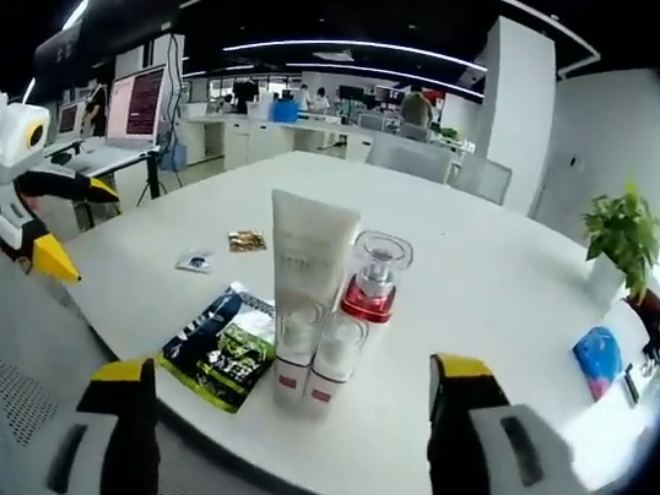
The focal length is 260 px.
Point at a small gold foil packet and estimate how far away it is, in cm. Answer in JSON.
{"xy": [247, 241], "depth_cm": 46.2}
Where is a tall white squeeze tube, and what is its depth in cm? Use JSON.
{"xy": [306, 259], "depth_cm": 16.8}
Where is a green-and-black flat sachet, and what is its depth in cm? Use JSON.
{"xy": [221, 348], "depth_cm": 25.9}
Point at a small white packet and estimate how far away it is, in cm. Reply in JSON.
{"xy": [195, 261], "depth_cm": 39.8}
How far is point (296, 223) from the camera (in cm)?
16.4
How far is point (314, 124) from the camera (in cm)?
267.8
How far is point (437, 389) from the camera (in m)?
0.07
